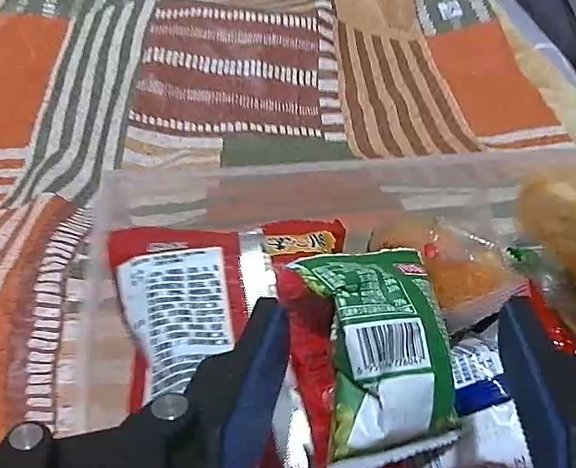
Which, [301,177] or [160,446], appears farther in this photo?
[301,177]

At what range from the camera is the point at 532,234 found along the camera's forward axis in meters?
0.203

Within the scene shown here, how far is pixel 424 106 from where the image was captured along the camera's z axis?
49.1 centimetres

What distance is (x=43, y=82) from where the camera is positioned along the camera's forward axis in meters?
0.462

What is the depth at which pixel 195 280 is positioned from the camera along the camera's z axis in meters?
0.169

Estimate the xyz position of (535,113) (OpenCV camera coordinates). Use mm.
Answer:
(252, -123, 468)

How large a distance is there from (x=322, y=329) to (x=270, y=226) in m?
0.046

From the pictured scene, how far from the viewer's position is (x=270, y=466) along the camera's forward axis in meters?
0.134

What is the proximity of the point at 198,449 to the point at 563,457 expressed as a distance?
2.37 inches

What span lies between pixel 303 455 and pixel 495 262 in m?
0.106

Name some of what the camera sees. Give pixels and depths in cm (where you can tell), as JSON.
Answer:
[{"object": "green barcode packet", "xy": [388, 349], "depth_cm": 13.5}, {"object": "clear plastic bin", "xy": [312, 173]}, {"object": "red packet", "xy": [179, 299], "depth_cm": 16.4}]

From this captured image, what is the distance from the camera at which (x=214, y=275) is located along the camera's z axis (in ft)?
0.560

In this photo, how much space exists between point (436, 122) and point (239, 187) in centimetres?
32.4

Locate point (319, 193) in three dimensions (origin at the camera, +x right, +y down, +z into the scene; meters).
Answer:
(0.013, -0.017, 0.215)

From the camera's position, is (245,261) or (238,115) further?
(238,115)

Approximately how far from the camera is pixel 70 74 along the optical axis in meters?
0.464

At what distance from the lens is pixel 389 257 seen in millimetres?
164

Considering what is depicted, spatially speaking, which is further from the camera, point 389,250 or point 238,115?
point 238,115
